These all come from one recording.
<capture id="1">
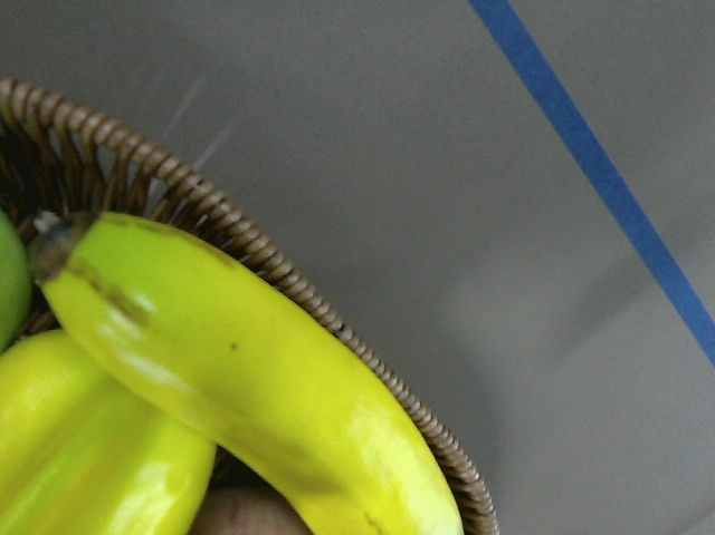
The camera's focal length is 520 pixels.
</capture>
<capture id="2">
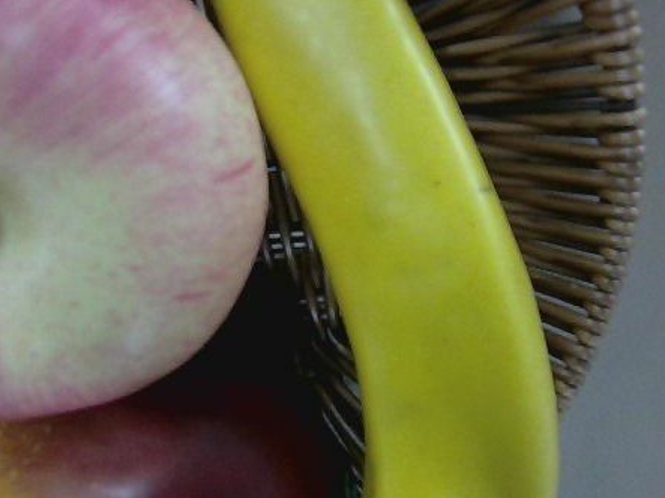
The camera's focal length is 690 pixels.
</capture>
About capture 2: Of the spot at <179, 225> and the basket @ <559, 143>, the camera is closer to the spot at <179, 225>.
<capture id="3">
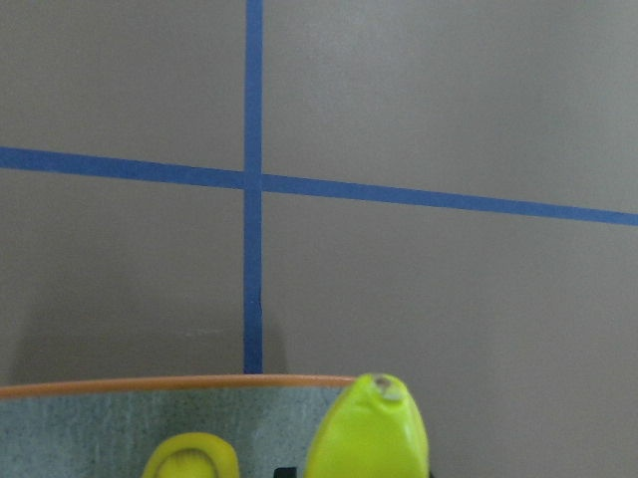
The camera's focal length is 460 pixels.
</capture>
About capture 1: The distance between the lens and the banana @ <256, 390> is 110mm.
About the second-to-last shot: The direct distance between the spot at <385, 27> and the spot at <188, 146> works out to 38mm.
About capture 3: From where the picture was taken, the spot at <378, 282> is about 283mm away.
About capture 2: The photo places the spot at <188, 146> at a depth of 99mm.
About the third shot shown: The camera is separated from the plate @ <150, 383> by 173mm.
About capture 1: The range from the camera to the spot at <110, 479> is 118mm.
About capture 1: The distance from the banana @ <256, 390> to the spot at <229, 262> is 28mm.
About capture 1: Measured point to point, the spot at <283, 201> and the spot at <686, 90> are 151mm apart.
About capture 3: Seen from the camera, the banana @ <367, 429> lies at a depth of 145mm.
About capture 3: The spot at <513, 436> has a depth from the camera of 304mm.
